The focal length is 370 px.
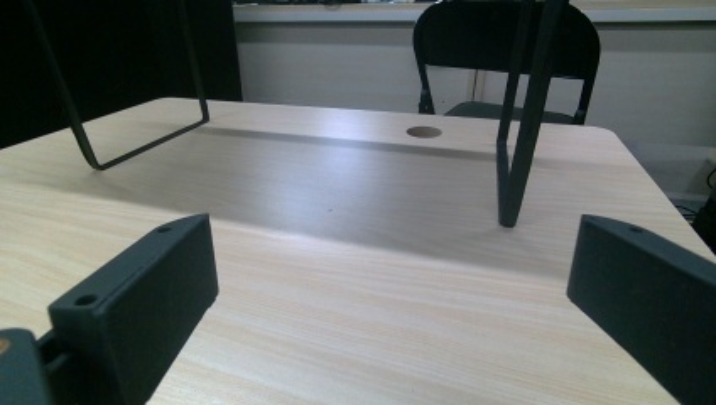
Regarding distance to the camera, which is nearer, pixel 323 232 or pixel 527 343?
pixel 527 343

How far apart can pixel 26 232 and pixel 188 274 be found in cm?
41.9

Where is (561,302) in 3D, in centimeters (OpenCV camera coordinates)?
(15.0, 7.4, 26.8)

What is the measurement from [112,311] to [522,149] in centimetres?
32.7

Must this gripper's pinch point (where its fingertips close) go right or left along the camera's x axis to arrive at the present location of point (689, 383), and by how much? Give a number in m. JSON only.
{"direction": "right", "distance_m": 0.051}

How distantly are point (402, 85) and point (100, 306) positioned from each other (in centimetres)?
198.6

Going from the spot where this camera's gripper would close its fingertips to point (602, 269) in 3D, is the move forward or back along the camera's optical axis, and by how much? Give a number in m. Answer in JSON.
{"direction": "back", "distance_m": 0.029}

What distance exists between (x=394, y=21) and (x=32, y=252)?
178.8cm

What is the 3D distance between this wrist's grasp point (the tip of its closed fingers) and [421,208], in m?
0.292

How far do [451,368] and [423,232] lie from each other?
15.2cm

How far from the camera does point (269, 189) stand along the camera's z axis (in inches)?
17.42

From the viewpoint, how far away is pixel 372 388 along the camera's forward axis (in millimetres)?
211

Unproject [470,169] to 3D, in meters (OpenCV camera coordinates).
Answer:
(0.149, -0.043, 0.484)

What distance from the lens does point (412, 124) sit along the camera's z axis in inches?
26.07

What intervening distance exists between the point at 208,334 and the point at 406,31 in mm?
1832

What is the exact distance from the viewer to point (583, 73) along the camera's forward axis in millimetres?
983

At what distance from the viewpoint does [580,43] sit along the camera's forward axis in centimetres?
95.7

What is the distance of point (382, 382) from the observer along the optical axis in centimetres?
21.5

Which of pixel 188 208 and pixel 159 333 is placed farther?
pixel 188 208

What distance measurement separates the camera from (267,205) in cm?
40.9

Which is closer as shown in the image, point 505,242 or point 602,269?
point 602,269

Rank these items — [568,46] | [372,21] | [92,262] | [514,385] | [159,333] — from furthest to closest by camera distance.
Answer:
[372,21], [568,46], [92,262], [514,385], [159,333]

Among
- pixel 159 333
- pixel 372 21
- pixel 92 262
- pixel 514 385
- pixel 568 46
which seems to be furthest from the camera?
pixel 372 21

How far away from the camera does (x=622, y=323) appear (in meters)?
0.079

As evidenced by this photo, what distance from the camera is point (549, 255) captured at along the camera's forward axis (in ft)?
1.050

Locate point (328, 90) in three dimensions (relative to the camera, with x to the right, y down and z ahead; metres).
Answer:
(-0.163, -0.631, 2.070)

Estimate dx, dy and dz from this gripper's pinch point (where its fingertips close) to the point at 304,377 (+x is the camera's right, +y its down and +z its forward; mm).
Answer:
(-40, 98, 106)
